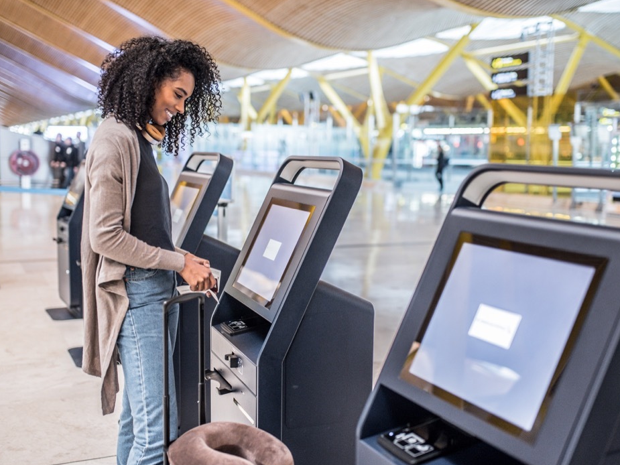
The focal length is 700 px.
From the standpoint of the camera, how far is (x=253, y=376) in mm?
2173

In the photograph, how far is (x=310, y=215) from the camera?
2259 millimetres

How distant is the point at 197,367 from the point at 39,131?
101 feet

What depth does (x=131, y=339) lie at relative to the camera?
2176 mm

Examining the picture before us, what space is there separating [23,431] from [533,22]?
99.5 feet

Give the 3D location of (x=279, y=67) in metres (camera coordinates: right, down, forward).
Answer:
(-1.39, -7.45, 31.76)

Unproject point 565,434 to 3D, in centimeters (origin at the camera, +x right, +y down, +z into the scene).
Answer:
(44, 34, 118)

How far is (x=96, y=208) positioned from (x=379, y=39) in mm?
24386

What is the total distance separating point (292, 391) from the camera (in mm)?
2207

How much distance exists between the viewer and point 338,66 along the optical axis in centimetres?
4044

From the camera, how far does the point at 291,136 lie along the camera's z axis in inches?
1584

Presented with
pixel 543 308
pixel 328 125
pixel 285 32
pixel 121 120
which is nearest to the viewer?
pixel 543 308

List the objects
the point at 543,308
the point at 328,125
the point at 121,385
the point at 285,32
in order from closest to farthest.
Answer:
the point at 543,308 → the point at 121,385 → the point at 285,32 → the point at 328,125

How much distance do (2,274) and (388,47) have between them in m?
20.4

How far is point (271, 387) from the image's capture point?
7.13 ft

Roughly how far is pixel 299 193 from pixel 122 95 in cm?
66

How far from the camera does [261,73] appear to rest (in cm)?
4358

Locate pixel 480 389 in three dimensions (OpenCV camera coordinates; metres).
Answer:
(0.33, 0.31, 1.36)

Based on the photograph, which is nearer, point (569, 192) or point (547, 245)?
point (547, 245)

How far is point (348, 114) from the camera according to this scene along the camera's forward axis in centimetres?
3953

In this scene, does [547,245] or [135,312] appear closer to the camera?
[547,245]

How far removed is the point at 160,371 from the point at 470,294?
1.16m

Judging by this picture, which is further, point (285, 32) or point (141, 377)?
point (285, 32)
